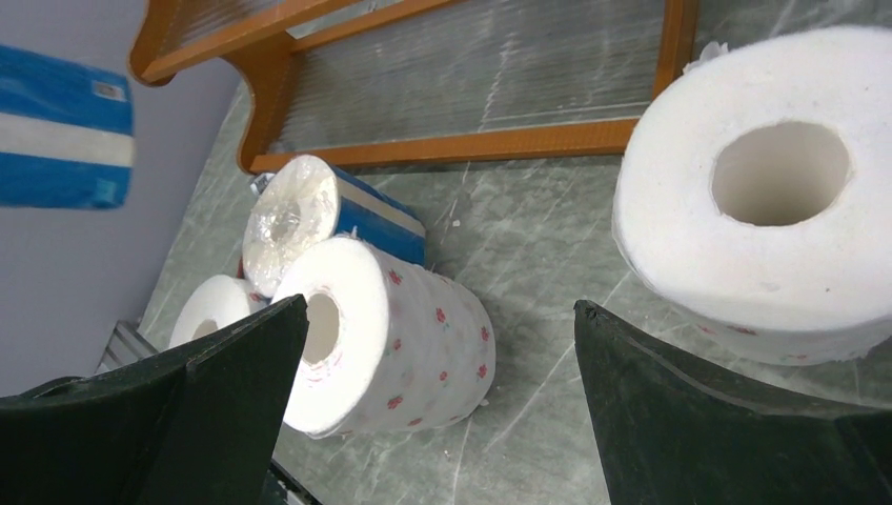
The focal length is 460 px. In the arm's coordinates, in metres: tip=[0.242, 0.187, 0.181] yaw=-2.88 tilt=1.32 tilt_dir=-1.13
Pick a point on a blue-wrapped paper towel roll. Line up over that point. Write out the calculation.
Blue-wrapped paper towel roll: pixel (317, 204)
Spot straight below the gripper: (607, 367)
Error right in the image: about -0.155 m
Error up in the image: about 0.112 m
Image right, in the arm's axes = (cos(yaw), sin(yaw)) = (cos(-2.88), sin(-2.88)) = (-0.966, -0.259)
Image up, in the arm's axes = (-sin(yaw), cos(yaw)) = (0.259, -0.966)
Move = error right * image right + error up * image up = -0.155 * (-0.966, -0.259) + 0.112 * (0.259, -0.966) = (0.179, -0.068) m
New position = tip + move = (0.242, 0.187) + (0.179, -0.068) = (0.421, 0.119) m
Distance to move = sqrt(0.179^2 + (-0.068)^2) = 0.191 m
Already lined up (within 0.02 m)? 0.191 >= 0.02, so no
